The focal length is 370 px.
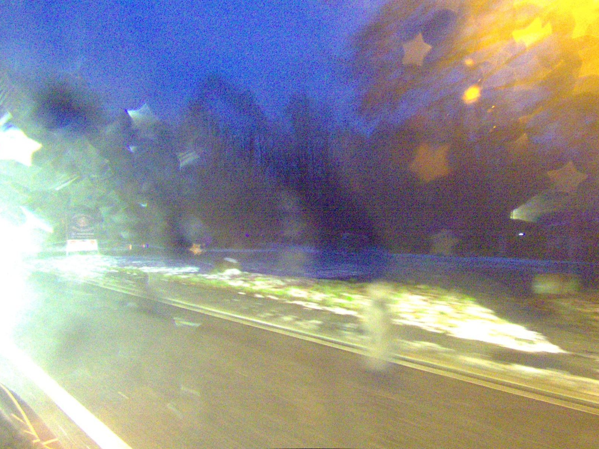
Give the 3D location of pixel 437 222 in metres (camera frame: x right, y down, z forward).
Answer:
(17.40, -0.21, 46.18)

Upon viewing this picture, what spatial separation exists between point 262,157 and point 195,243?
2134 cm

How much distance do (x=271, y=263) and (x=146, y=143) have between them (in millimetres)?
59103

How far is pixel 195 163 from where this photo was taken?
63910 millimetres

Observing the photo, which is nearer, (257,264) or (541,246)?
(257,264)

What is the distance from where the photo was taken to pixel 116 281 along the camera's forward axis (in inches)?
462

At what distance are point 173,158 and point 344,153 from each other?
3579 cm

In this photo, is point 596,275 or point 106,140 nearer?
point 596,275

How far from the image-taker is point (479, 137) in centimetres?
1287

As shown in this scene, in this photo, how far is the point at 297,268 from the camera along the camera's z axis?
17.4 metres

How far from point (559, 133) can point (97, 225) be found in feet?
77.4

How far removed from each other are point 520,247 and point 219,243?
29384mm

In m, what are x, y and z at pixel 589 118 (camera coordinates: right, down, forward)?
(6.18, -2.18, 7.67)

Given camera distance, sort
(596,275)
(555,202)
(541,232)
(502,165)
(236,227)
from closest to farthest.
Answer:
(596,275) → (502,165) → (541,232) → (236,227) → (555,202)

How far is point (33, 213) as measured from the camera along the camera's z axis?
3558 centimetres

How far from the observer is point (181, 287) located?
10551mm

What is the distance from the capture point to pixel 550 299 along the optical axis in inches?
321

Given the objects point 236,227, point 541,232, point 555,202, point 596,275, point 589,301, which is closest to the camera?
point 589,301

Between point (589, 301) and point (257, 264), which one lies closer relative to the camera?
point (589, 301)

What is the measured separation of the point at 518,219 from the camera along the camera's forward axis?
50402mm

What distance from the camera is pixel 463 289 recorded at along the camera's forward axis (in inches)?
410

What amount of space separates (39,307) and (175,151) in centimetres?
6858

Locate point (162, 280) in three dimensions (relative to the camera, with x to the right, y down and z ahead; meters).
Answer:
(-4.28, 1.69, 11.92)
